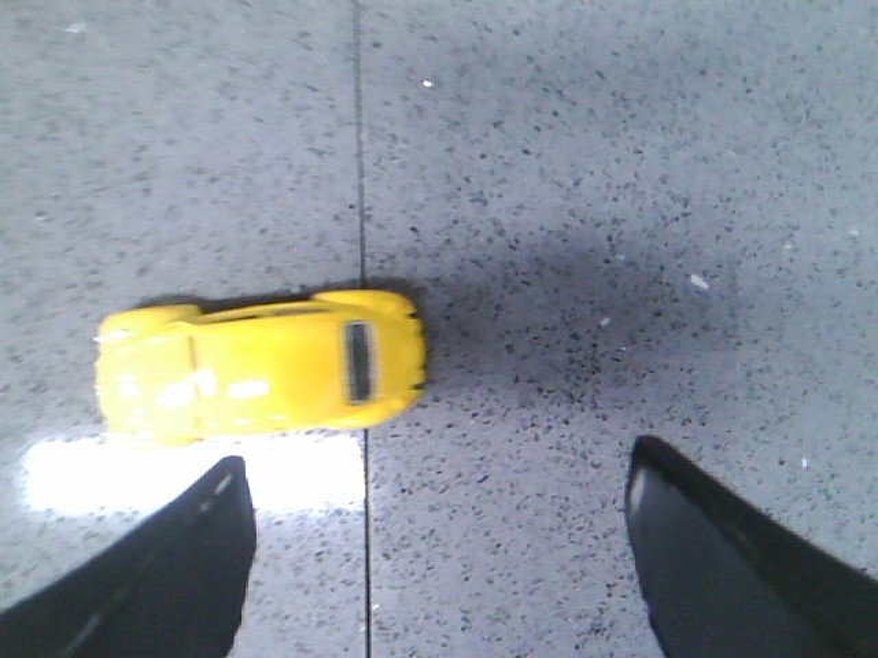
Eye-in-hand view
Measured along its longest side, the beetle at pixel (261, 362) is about 0.102 m.
